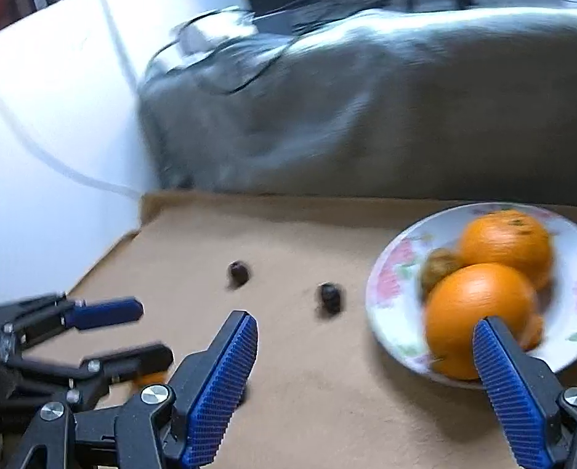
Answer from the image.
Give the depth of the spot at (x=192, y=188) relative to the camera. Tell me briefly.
That's 0.580 m.
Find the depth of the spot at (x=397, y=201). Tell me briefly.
0.369 m or so.
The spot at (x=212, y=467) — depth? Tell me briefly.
0.231 m, roughly.
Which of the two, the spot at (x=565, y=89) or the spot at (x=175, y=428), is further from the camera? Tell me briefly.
The spot at (x=565, y=89) is further away.
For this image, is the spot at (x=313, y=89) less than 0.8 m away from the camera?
yes
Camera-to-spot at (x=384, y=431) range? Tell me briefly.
I'd estimate 0.212 m.
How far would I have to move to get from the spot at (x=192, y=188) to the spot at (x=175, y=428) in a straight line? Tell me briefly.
Straight line: 0.534 m.
